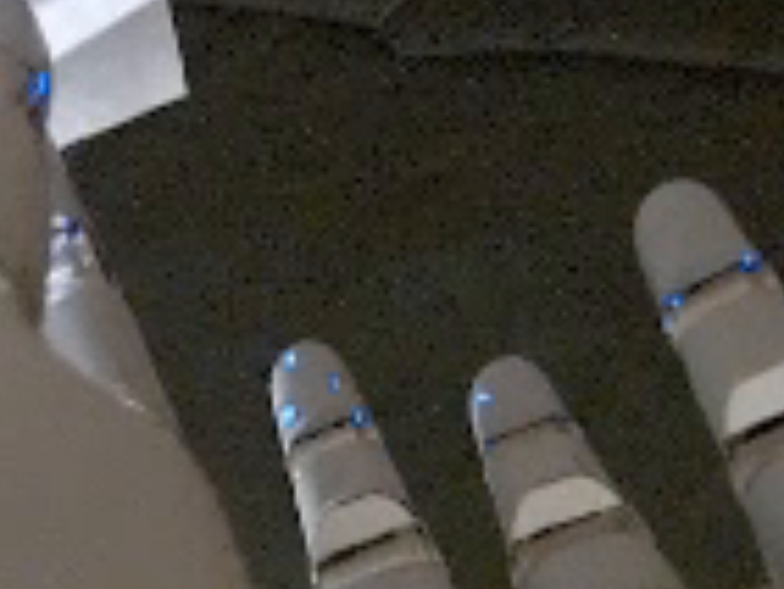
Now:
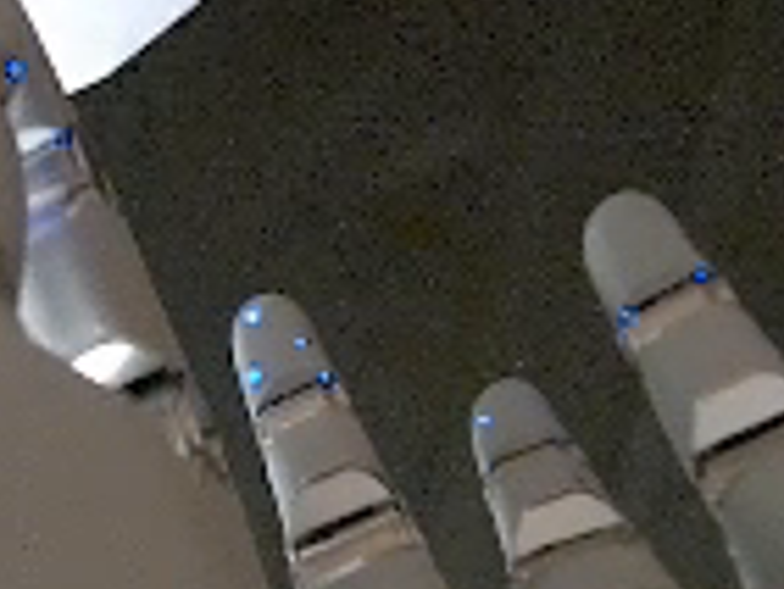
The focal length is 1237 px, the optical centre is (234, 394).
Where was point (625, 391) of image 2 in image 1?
out of view
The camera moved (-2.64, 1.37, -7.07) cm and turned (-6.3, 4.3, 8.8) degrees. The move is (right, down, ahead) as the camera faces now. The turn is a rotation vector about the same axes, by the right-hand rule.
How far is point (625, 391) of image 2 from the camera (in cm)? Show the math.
In image 1: out of view, so can't triangulate
Depth ~ 56.7 cm
